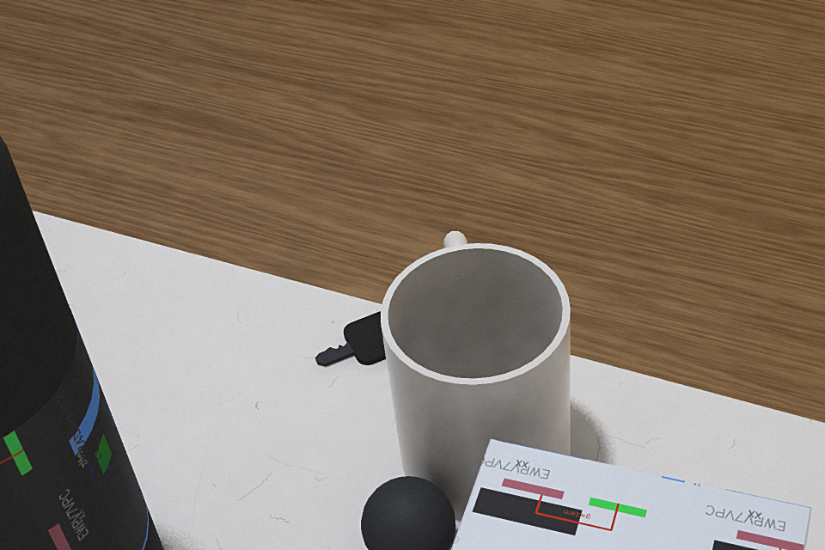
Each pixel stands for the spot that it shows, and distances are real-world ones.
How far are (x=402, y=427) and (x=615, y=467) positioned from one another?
0.104 meters

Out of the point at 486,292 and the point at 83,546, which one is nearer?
the point at 83,546

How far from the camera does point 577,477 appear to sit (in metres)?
0.517

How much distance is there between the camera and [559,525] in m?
0.503

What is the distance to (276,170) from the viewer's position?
207.2 centimetres

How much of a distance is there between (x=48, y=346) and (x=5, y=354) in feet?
0.070

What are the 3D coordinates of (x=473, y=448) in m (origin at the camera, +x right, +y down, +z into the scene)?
(0.025, 0.070, 0.561)

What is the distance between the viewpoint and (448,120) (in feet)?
6.953

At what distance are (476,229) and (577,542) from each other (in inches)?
57.54

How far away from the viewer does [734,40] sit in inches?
86.48

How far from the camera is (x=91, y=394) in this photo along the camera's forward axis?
49.7 centimetres

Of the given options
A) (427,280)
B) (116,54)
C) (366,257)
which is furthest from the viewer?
(116,54)

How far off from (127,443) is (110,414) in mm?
126

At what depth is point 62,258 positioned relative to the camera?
0.737 meters

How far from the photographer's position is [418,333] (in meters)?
0.603

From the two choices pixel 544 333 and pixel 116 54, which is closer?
pixel 544 333

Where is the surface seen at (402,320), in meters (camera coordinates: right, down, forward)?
(-0.004, 0.020, 0.586)
